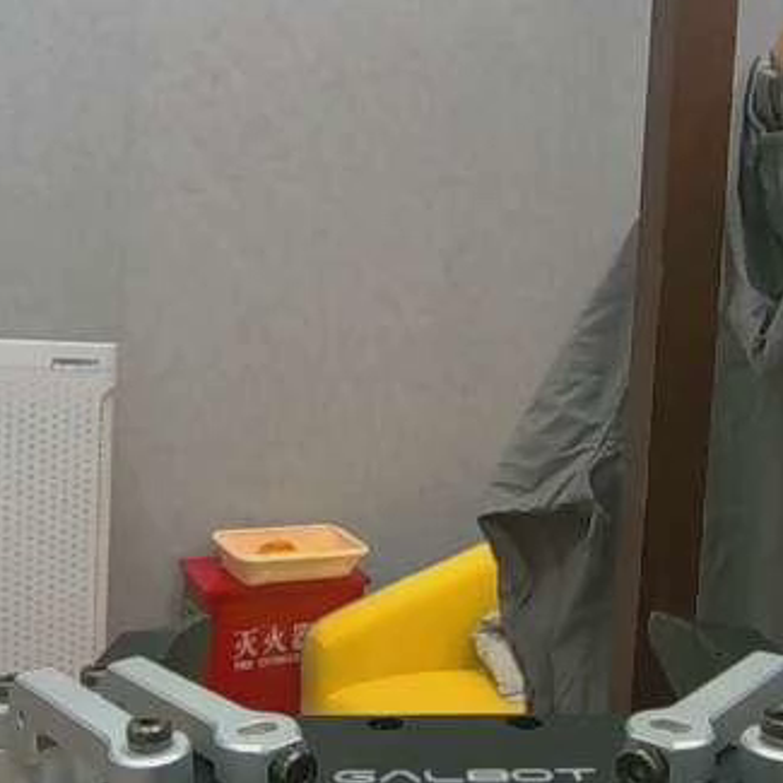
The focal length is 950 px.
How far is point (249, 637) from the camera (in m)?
1.847
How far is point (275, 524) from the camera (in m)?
2.091
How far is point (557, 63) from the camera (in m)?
2.293
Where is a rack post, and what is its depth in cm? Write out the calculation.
Pixel: (687, 119)
Endpoints: (639, 264), (719, 269)
Size in the image = sqrt((719 - 639)^2 + (269 - 264)^2) = 80 px
Physical size ≈ 4.5 cm
Depth = focal length * physical size / size in the image = 950 * 4.5 / 80 = 53.4 cm
